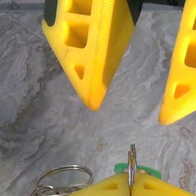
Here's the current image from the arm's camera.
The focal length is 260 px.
What distance separates the point at <58, 85> from the camera (m)? Leave out the unit.
Answer: 0.434
Looking at this photo, what's the depth of the point at <193, 10> (m)? Leave out the unit.
Answer: 0.084
In terms of distance from the camera, does the point at <35, 177> exceed the point at <102, 86>? (Y/N)
Answer: Y.
In this picture, how far from the camera is the point at <49, 3> (m)? Leave out the unit.
Answer: 0.104
What's the distance to the point at <193, 124> from the camera position (m)? Leave out the unit.
Answer: 0.342
